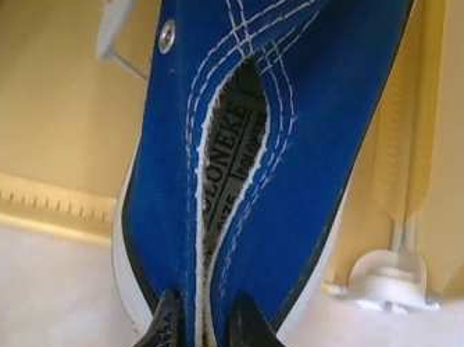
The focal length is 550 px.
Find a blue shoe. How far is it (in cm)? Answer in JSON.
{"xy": [322, 108], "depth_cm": 13.8}
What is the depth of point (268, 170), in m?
0.13
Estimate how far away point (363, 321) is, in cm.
21.0
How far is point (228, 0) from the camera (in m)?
0.12
